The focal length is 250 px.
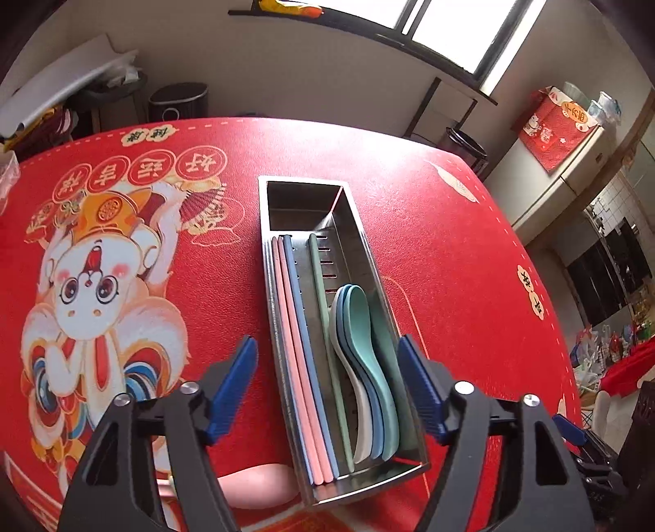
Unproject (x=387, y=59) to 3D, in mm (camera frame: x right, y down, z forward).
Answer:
(285, -980, 824)

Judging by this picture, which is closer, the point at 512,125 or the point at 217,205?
the point at 217,205

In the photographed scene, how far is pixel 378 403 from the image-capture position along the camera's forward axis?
16.9cm

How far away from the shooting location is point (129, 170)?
0.790 ft

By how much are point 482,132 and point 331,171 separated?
1.63 m

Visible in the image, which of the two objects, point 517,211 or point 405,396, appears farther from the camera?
point 517,211

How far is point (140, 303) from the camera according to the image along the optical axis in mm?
175

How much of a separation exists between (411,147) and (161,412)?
569 millimetres

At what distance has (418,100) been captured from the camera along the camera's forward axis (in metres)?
1.05

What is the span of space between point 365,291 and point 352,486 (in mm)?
163

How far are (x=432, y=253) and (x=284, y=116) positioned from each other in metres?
1.04

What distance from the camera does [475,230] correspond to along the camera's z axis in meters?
0.38

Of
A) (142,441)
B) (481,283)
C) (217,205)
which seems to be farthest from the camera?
(481,283)

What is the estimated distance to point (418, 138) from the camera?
1283 millimetres

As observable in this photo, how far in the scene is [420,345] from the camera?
234 mm

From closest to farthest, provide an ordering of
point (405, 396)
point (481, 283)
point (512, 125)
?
point (405, 396)
point (481, 283)
point (512, 125)

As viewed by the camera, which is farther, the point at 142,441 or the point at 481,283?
the point at 481,283

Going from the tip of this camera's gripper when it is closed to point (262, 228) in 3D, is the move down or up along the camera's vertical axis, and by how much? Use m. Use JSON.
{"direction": "up", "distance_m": 0.071}

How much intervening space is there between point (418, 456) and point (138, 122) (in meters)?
1.28

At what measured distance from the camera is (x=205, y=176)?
270mm

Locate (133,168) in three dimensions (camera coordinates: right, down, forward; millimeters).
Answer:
(-257, -139, 244)

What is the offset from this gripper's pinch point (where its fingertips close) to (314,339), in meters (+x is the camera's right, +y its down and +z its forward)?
(-0.009, 0.021, 0.077)

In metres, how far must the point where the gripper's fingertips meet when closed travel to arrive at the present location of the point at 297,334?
0.08

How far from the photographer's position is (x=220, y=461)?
0.13 metres

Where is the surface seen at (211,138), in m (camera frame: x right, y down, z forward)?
(-0.170, -0.200, 0.312)

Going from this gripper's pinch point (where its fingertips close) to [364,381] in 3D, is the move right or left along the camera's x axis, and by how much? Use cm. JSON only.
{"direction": "right", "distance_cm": 3.0}

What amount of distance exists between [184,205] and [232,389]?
230 millimetres
